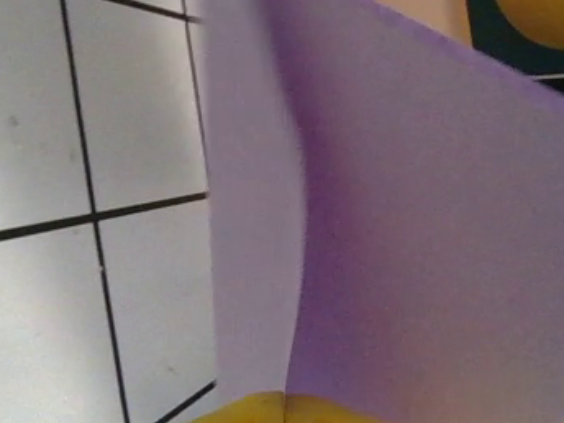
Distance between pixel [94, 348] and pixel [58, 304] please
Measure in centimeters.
2.8cm
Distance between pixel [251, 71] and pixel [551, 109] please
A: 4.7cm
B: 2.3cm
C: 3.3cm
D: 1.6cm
A: 4.7cm
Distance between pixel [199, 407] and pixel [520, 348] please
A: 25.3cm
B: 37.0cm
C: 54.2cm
A: 25.3cm
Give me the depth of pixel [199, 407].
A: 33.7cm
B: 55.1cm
A: 33.7cm
